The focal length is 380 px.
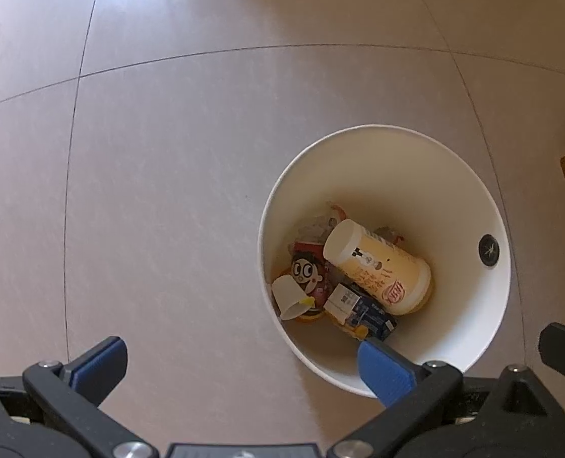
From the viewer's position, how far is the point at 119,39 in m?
0.640

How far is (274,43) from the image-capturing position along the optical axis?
0.635m

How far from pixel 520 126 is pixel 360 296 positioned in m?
0.535

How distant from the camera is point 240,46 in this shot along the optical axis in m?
0.632

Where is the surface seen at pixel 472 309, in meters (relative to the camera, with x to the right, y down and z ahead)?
(0.192, 0.077, 0.330)

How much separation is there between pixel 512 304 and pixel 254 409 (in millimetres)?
453

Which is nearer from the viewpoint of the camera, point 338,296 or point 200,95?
point 338,296

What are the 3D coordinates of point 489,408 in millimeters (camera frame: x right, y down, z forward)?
(49, 40, 69)

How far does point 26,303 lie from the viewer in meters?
0.476

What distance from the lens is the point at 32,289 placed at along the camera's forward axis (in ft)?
1.596

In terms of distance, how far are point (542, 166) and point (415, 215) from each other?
43.2 centimetres

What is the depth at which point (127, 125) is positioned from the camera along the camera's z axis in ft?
1.957

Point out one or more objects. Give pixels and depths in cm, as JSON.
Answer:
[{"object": "cream drink cup", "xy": [378, 269], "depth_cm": 40.2}, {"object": "blue carton", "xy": [363, 311], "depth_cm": 42.1}, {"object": "white round bin", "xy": [439, 156], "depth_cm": 33.7}, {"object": "small white cup", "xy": [288, 296], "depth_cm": 42.3}]

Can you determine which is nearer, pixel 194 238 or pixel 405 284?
pixel 405 284

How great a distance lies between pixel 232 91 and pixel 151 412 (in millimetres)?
527

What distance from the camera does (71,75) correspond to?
24.59 inches

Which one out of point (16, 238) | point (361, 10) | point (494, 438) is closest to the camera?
point (494, 438)

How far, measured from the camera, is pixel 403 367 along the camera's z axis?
0.105m
